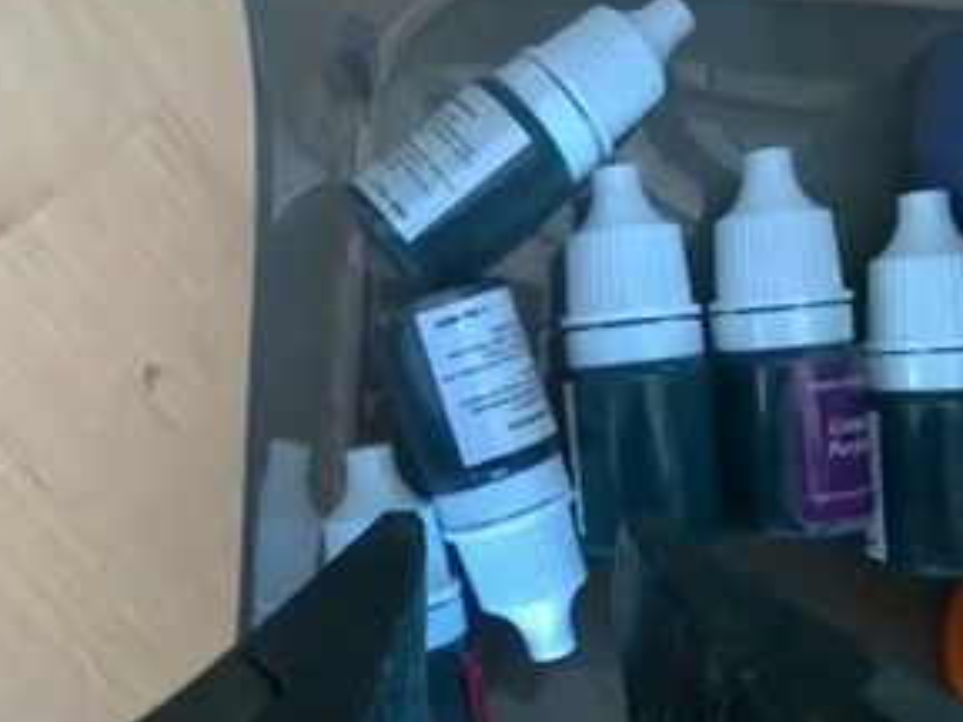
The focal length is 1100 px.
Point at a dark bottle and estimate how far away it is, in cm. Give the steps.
Location: (476, 178)
Edges: (385, 252), (687, 10)
Size in the image = √((687 − 385)² + (252 − 10)²) = 387 px
Actual size ≈ 5.0 cm
Distance from the camera = focal length × actual size ÷ size in the image = 1100 × 5.0 ÷ 387 = 14.2 cm
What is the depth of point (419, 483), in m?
0.138
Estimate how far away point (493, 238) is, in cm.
13.4
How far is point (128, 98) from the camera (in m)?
0.150
